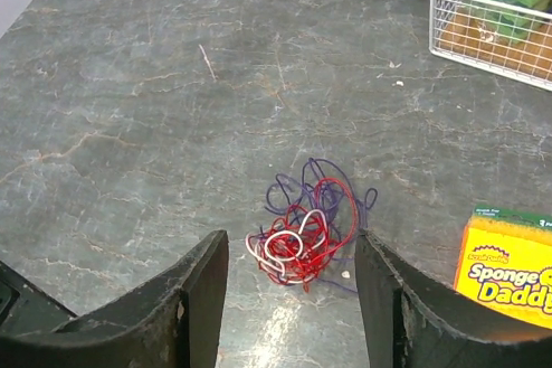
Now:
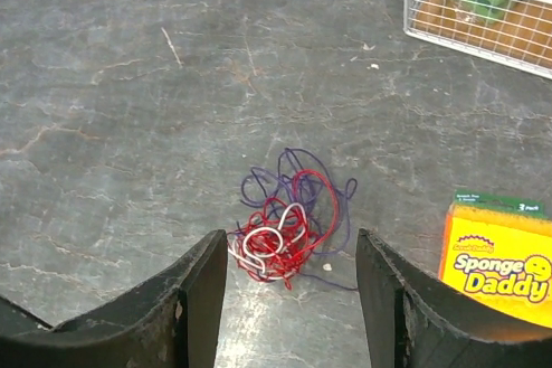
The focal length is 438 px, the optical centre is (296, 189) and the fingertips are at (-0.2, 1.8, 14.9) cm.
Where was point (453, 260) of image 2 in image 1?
[467, 269]
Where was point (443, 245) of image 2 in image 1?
[459, 256]
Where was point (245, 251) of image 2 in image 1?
[267, 254]
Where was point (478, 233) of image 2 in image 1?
[494, 243]
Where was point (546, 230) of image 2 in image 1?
out of view
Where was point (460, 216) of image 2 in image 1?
[477, 226]
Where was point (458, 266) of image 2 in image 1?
[473, 275]
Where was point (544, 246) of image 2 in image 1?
out of view
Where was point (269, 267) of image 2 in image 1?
[289, 270]
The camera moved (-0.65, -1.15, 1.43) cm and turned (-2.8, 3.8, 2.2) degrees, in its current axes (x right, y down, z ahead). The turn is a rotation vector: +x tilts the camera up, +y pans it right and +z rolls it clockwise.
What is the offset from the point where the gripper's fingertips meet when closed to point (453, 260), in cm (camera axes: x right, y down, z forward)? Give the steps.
In image 1: (467, 269)
Lens distortion: small
Corrected for the turn = (467, 269) rotated by (2.8, -3.8, -2.2) degrees = (436, 240)
Disparity in y = 240 - 260 = -20 px
Pixels from centre = 240 - 189 = 51 px
Depth = (focal length · move down - pixels from centre · move ahead) / disparity = (438 · (-1.15) - 51 · 1.43) / (-20) = (-503.7 - 72.93) / (-20) = -576.63 / (-20) = 28.8 cm
Right of the camera = (x - centre x) · depth / focal length = (453 - 296) · 28.8 / 438 = 10.3 cm
Down from the camera = (y - centre y) · depth / focal length = (260 - 189) · 28.8 / 438 = 4.7 cm
Offset = (right, down, depth) - fingertips = (10.3, 4.7, 28.8) - (-0.2, 1.8, 14.9) = (10.5, 2.9, 13.9) cm
Between the fingers? no
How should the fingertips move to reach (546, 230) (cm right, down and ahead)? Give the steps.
In image 1: out of view, so can't triangulate
Estimated depth ≈ 28.1 cm
Right of the camera ≈ 16.2 cm
Down from the camera ≈ 2.7 cm
Offset = (right, down, depth) - fingertips = (16.2, 2.7, 28.1) - (-0.2, 1.8, 14.9) = (16.4, 0.9, 13.2) cm
Between the fingers? no
